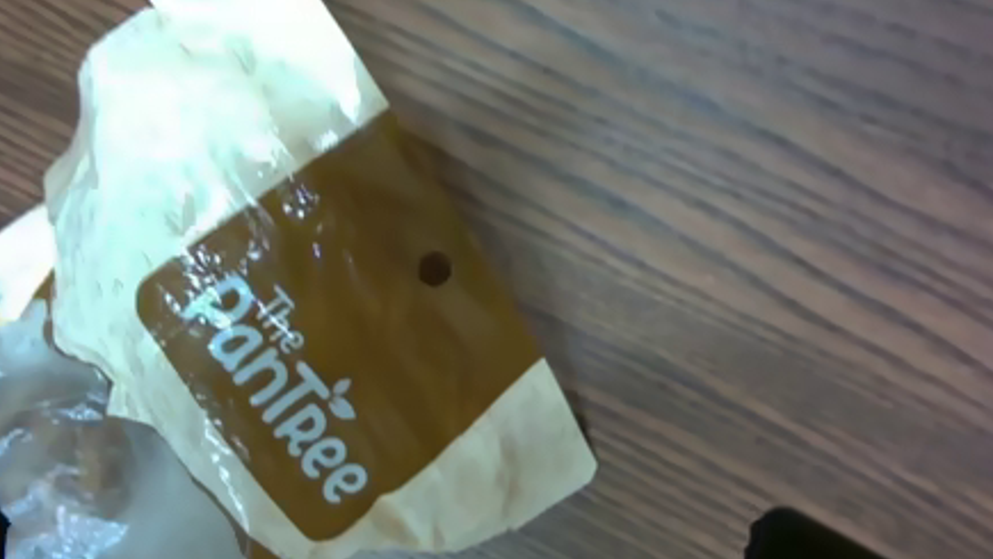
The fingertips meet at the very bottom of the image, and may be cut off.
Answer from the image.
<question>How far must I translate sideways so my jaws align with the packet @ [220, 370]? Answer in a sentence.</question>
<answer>Seen from the wrist camera, the packet @ [220, 370] is offset from the fingertips by 3.5 centimetres left.</answer>
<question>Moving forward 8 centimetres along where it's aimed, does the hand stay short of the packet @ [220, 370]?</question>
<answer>nope</answer>
